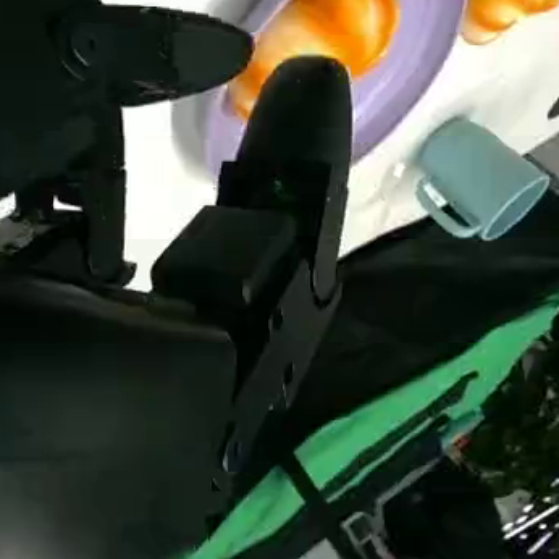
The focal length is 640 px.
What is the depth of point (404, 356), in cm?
88.2
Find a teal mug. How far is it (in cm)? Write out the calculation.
Location: (485, 180)
Endpoints: (425, 141), (518, 221)
Size in pixels = √((518 - 425)² + (221 - 141)²) = 123 px
Physical size ≈ 11.0 cm
Distance = focal length · physical size / size in pixels = 640 · 11.0 / 123 = 57.2 cm
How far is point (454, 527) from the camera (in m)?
2.60
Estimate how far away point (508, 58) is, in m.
0.55
